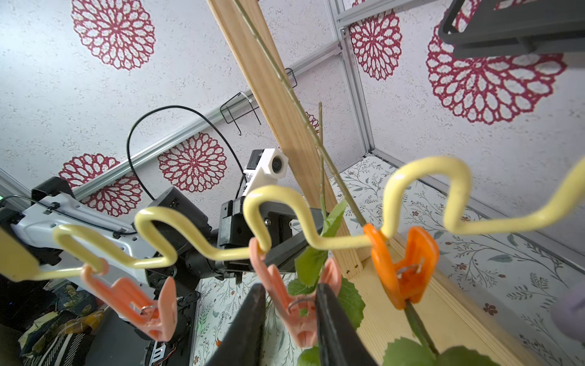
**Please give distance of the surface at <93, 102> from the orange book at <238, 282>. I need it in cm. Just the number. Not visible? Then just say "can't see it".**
can't see it

